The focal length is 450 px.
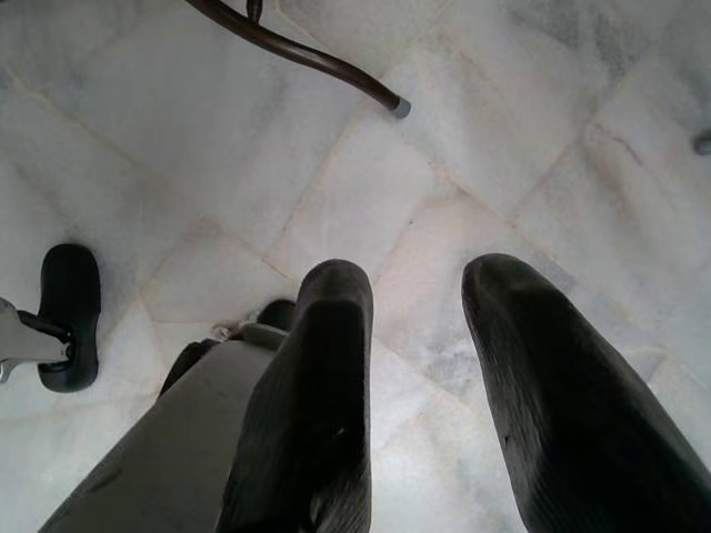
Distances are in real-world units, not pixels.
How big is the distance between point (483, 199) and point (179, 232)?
426 mm

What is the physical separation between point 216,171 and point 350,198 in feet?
0.624

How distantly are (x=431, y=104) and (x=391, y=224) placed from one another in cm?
18.3

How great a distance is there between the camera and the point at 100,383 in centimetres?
60.5

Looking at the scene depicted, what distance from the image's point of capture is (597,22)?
2.171 feet

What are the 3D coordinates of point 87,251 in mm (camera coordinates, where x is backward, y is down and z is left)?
(-595, -13, 354)

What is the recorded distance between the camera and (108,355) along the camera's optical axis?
1.984ft

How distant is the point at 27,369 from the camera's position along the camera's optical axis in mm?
601

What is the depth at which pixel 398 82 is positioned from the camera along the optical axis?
2.078 ft

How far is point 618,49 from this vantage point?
66.5 cm

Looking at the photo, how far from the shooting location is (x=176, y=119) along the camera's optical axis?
2.033ft

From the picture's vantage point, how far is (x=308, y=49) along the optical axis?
1.655 ft

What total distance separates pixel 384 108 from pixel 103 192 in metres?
0.404

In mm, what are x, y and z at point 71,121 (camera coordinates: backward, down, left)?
(-606, -189, 382)

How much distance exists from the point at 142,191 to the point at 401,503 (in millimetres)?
569

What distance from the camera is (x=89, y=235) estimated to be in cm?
60.4

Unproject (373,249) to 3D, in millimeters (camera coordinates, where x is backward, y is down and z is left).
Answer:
(-634, -17, -27)
